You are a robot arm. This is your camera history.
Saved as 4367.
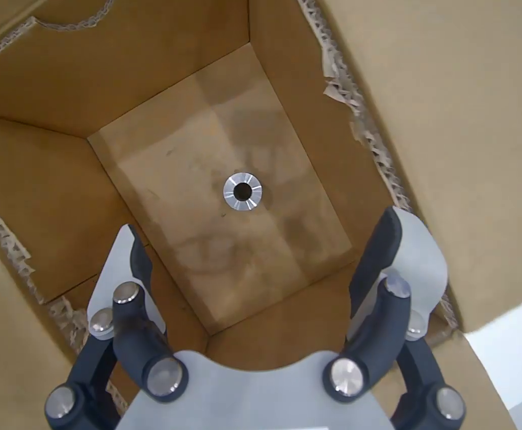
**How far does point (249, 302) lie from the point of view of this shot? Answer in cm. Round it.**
Approx. 31 centimetres

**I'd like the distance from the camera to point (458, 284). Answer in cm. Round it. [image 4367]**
Approx. 15 centimetres

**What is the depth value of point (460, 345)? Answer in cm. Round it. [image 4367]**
Approx. 15 centimetres

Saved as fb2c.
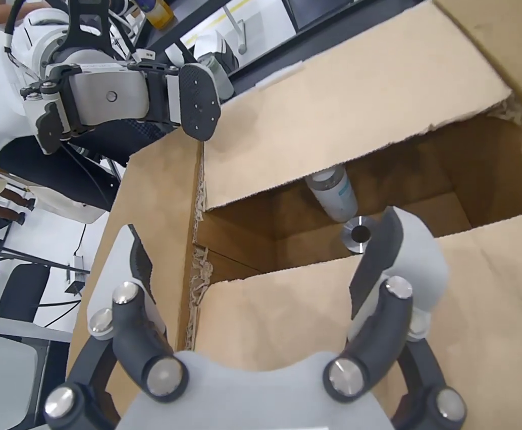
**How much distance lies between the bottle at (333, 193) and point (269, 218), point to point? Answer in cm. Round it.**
Approx. 12 centimetres

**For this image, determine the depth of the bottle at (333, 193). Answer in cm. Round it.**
Approx. 23 centimetres

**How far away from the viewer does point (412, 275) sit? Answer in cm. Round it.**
Approx. 7 centimetres

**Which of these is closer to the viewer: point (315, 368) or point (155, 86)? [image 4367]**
Point (315, 368)

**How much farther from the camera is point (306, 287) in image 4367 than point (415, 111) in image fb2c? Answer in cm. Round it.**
17 centimetres

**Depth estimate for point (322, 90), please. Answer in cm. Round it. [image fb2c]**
Approx. 19 centimetres

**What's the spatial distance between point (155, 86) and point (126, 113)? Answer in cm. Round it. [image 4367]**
Approx. 5 centimetres

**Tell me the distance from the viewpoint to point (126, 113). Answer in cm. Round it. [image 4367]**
Approx. 27 centimetres

